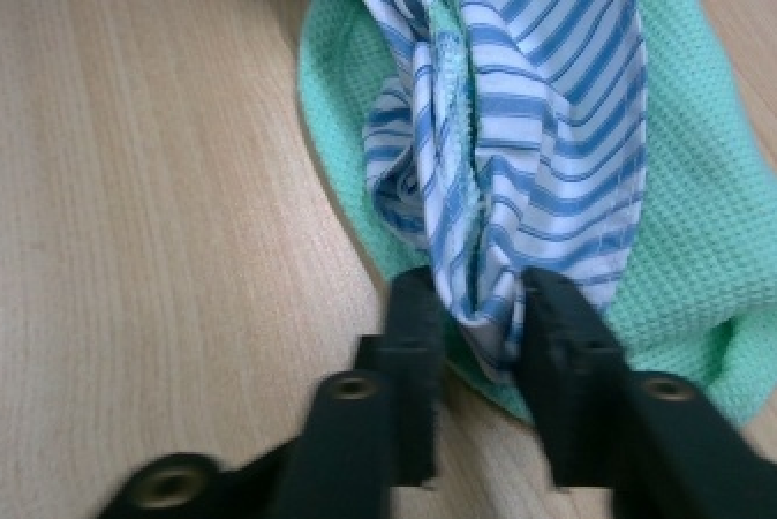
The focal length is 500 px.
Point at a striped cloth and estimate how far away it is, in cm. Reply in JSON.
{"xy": [506, 132], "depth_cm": 9.9}
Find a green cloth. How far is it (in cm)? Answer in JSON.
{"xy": [743, 271], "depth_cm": 11.5}
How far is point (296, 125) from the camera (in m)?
0.14
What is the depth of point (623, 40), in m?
0.11
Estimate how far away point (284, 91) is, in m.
0.14
